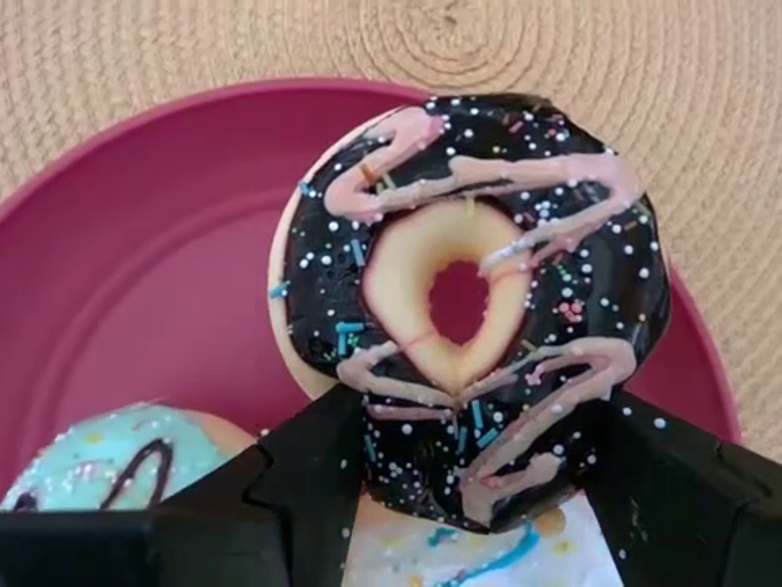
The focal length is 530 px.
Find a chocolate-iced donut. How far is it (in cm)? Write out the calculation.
Position in the image: (479, 302)
Edges: (366, 124), (586, 463)
Span in pixels = √((586 − 366)² + (463 − 124)²) = 404 px
Physical span ≈ 7.3 cm
Depth = focal length × physical span / span in pixels = 530 × 7.3 / 404 = 9.6 cm
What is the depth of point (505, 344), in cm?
8.8
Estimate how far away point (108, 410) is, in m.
0.132
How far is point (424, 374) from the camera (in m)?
0.091
